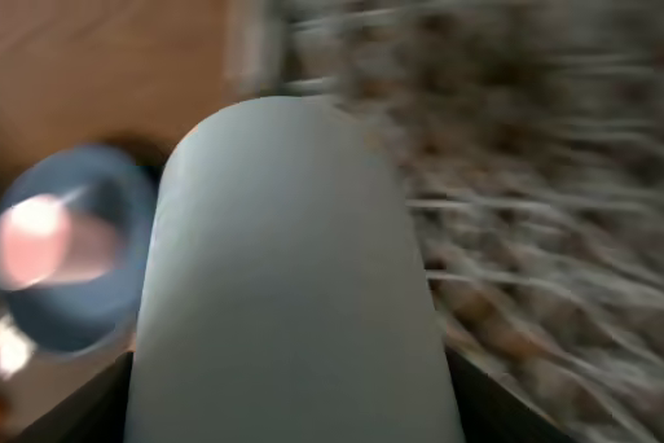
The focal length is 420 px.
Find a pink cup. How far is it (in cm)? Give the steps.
Pixel: (52, 245)
Endpoints: (47, 194), (58, 284)
Span in pixels = √((58 - 47)² + (284 - 194)²) = 91 px
Physical span ≈ 8.2 cm
Distance from the camera = focal length · physical span / span in pixels = 420 · 8.2 / 91 = 37.8 cm
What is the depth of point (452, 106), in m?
0.337
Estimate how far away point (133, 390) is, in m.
0.077
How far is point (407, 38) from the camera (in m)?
0.354
